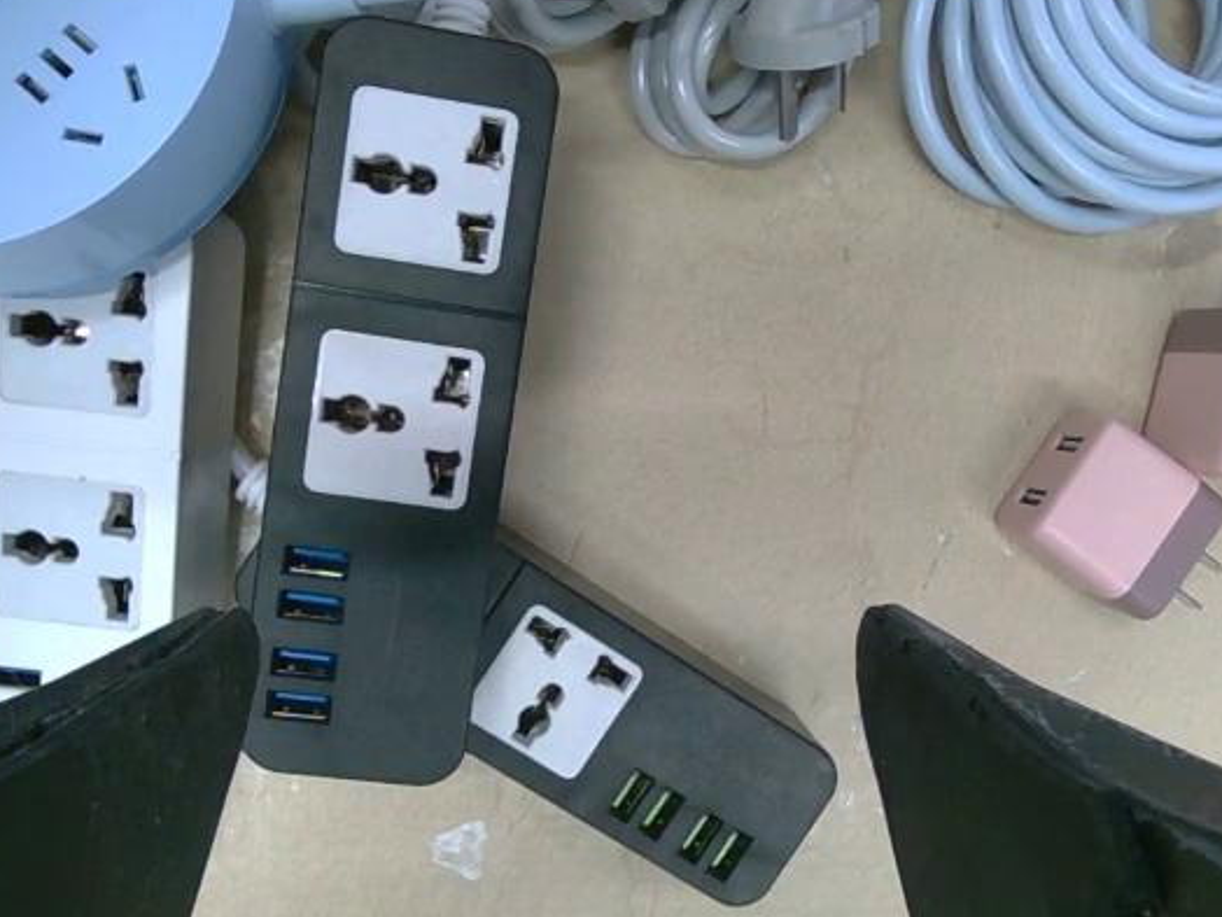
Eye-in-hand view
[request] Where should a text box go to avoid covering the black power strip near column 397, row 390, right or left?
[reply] Right
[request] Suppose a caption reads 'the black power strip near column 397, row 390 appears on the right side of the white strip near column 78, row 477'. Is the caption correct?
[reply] Yes
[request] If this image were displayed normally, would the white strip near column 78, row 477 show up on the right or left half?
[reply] Left
